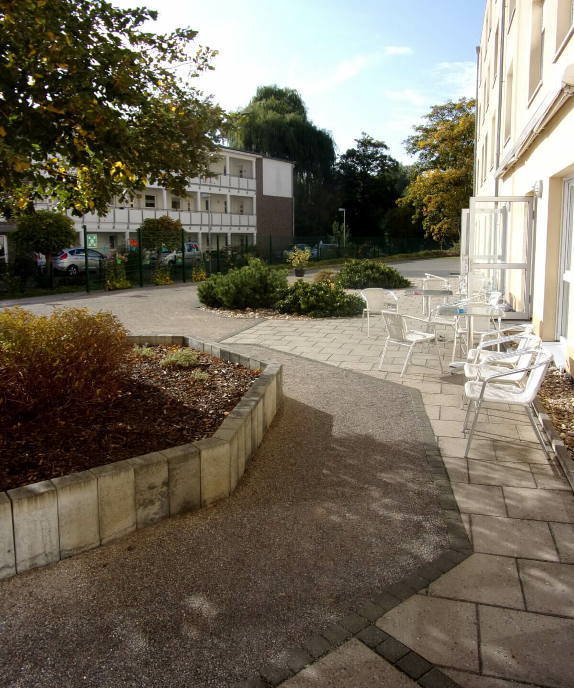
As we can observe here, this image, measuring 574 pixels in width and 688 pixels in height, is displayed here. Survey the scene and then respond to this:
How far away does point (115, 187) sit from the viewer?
5.64 m

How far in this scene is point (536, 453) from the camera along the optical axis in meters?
4.78

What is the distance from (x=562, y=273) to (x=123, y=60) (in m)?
6.14

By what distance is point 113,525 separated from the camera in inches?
135

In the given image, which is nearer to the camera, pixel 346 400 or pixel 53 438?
pixel 53 438

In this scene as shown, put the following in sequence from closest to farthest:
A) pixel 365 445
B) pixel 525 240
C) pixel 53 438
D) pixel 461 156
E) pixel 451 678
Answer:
1. pixel 451 678
2. pixel 53 438
3. pixel 365 445
4. pixel 525 240
5. pixel 461 156

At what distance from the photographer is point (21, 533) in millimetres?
3096

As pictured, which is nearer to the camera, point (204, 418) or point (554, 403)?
point (204, 418)

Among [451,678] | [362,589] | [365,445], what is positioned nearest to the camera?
[451,678]

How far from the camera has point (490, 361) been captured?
512 cm

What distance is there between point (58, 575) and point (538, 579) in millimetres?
2443

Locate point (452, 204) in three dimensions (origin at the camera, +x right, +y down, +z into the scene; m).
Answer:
(11.33, -9.60, 41.78)

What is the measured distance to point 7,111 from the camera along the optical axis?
13.0 feet

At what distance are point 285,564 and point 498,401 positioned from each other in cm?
224

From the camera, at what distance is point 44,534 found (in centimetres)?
318

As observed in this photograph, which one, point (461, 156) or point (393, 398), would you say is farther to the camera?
point (461, 156)

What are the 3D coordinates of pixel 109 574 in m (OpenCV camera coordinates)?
(-0.91, 1.19, 3.13)

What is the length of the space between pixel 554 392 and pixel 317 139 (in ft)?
174

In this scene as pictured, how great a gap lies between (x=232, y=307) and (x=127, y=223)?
26.6 m

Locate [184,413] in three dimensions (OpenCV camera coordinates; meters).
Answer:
(-0.84, 0.56, 4.96)

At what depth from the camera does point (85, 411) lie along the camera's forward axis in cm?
462

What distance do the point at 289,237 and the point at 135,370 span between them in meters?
40.6

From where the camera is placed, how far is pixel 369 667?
2469 mm
